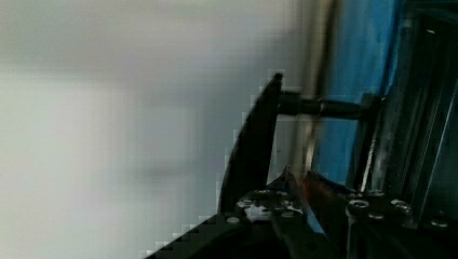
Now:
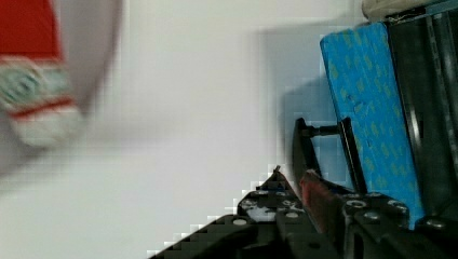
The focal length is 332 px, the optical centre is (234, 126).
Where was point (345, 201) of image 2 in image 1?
on the gripper
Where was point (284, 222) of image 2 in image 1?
on the gripper
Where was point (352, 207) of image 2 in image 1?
on the gripper
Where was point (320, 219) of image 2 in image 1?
on the gripper
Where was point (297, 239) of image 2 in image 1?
on the gripper
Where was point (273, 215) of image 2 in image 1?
on the gripper
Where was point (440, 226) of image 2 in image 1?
on the gripper
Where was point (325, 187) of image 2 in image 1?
on the gripper
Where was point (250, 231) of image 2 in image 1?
on the gripper
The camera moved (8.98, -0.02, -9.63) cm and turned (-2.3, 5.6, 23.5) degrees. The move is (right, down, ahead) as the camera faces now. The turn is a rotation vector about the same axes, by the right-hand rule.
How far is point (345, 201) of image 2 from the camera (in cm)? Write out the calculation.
In image 1: it moves with the camera, so can't triangulate
Estimated depth ≈ 12.6 cm
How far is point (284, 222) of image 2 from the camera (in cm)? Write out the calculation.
In image 1: it moves with the camera, so can't triangulate
Estimated depth ≈ 10.6 cm
